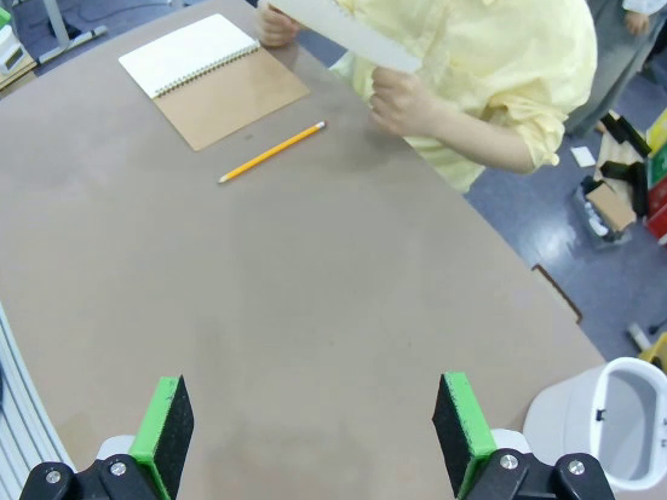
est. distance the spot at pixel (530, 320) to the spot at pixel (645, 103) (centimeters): 291.6
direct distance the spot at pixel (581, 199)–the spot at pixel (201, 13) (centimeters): 169.5
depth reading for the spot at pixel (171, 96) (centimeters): 61.8
